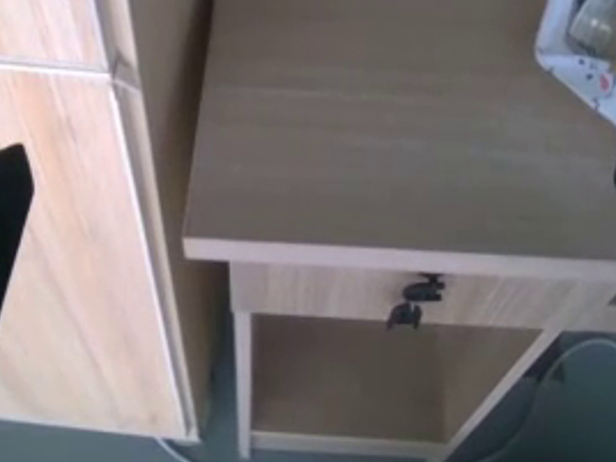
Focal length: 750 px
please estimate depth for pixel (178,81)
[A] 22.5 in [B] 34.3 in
A
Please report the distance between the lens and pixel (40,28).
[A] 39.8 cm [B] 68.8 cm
A
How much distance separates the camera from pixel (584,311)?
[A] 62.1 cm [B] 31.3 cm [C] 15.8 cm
A
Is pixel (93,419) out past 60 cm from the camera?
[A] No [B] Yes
B
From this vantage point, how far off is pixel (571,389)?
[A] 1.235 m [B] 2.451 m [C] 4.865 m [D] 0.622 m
A
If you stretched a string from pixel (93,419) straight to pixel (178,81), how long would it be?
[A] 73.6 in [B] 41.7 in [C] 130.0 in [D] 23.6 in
D
